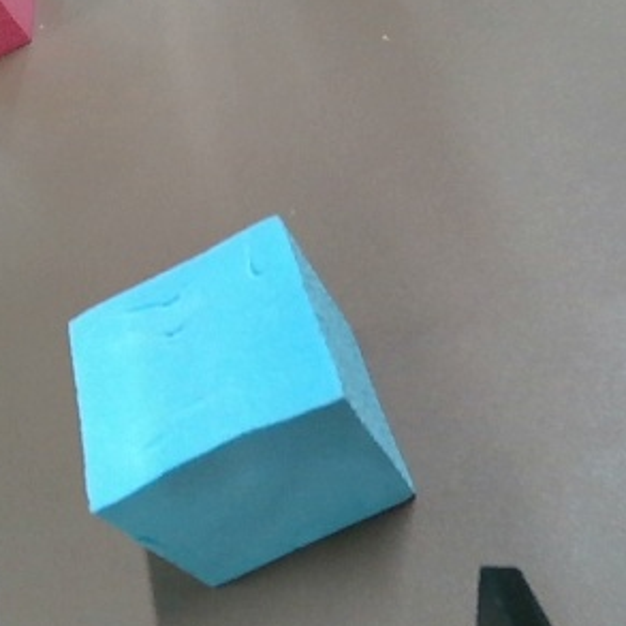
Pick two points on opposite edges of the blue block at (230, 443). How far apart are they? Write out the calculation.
Real size: about 8.1 cm
Edge pixels: (156, 279), (282, 555)
Size in pixels = sqrt((282 - 156)^2 + (555 - 279)^2) = 303 px
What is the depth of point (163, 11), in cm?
40.3
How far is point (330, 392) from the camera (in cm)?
18.1
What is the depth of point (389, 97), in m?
0.310
